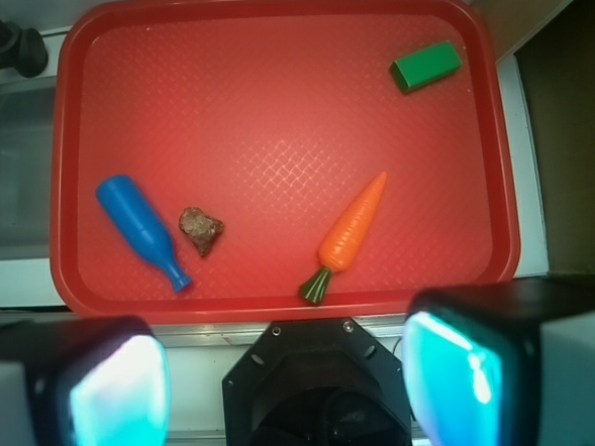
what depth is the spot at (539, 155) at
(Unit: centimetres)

32.6 centimetres

